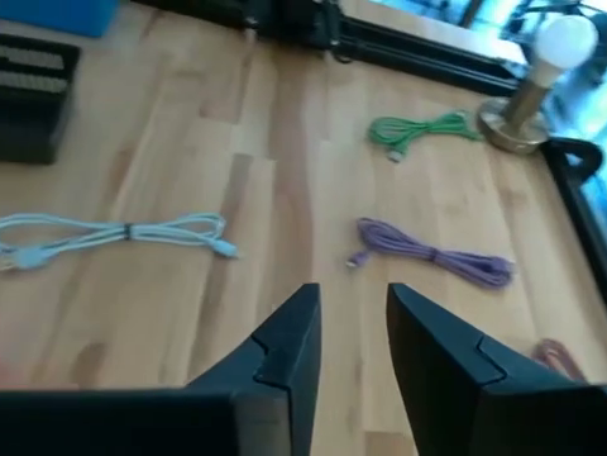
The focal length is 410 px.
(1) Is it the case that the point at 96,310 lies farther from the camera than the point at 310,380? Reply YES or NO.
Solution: YES.
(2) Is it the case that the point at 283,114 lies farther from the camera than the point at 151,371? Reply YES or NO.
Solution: YES.
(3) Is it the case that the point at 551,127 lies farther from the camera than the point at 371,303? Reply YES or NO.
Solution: YES.
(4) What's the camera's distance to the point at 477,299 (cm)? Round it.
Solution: 39
